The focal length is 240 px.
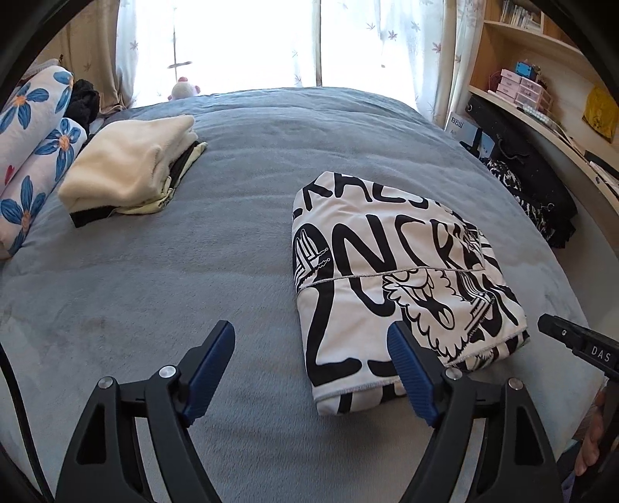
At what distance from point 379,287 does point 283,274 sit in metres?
0.107

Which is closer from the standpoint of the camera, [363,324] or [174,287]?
[363,324]

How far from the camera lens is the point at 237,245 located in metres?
0.295

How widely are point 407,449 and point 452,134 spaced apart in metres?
1.472

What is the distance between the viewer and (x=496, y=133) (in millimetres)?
732

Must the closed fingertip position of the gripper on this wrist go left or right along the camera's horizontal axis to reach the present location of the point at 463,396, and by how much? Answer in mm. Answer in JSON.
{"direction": "right", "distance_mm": 51}

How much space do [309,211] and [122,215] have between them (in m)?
0.327

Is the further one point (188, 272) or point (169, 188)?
point (169, 188)

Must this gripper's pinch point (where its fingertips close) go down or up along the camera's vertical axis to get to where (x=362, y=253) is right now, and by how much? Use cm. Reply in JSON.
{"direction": "up", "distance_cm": 4.6}

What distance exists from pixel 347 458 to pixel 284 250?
23.9cm

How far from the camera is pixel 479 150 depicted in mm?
898

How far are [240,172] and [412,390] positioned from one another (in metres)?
0.428

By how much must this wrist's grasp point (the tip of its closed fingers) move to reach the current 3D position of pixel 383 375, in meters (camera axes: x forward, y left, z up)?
(0.032, -0.057, -0.050)

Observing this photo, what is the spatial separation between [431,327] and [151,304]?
0.955ft

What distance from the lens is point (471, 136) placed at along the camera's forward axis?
3.010 feet

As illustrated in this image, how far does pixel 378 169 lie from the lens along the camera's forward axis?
45.4cm

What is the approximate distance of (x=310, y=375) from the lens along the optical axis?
184 millimetres

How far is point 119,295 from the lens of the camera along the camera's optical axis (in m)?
0.224

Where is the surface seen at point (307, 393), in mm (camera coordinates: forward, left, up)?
(190, 1, -114)

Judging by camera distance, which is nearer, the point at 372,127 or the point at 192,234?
the point at 192,234

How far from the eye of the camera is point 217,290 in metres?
0.250

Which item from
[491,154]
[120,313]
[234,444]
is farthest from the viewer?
[491,154]

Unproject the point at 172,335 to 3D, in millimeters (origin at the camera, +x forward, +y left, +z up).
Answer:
(210, 140, -74)

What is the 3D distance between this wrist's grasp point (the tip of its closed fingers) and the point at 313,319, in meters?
0.082

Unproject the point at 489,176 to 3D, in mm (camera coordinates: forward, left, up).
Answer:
(556, -565, 273)

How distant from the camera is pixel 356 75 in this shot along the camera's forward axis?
902 mm

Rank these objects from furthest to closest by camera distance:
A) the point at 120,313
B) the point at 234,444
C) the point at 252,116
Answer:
1. the point at 252,116
2. the point at 120,313
3. the point at 234,444
